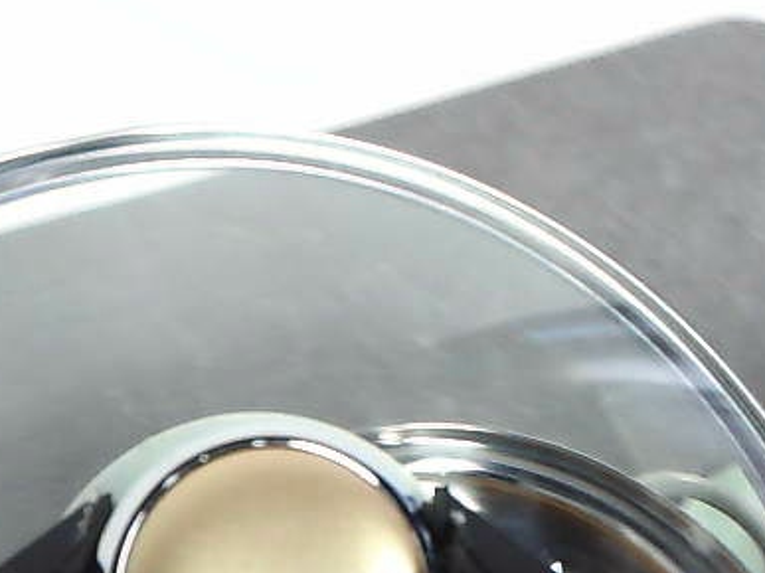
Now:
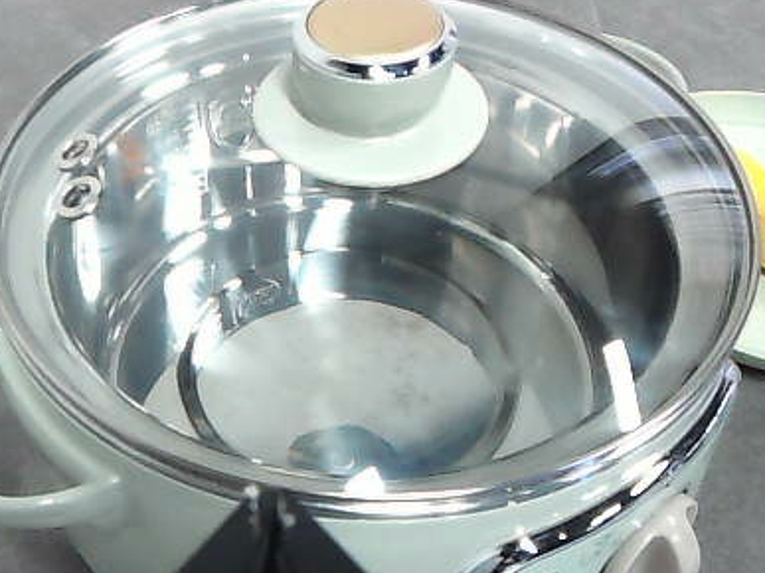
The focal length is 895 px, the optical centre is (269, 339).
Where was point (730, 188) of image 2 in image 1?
out of view
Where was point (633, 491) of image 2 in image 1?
out of view
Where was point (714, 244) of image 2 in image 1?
out of view
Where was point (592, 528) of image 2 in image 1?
out of view
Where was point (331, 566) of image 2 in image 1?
on the gripper
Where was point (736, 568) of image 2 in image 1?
out of view
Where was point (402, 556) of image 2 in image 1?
out of view
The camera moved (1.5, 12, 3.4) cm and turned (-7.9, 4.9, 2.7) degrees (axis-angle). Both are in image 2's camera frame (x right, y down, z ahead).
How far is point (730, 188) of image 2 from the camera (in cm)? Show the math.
Same point in image 1: out of view, so can't triangulate
Depth ≈ 28.6 cm
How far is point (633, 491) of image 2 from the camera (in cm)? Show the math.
Same point in image 1: out of view, so can't triangulate
Depth ≈ 23.5 cm
